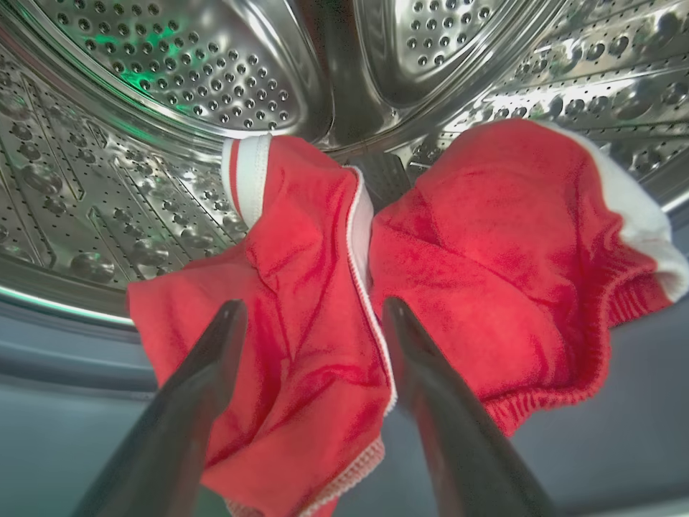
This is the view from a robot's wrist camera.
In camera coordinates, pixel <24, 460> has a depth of 0.10 m.
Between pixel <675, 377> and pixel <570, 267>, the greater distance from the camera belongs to pixel <570, 267>.
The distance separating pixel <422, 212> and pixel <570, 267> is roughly 0.06 m.
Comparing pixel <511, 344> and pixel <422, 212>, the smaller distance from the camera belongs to pixel <511, 344>.
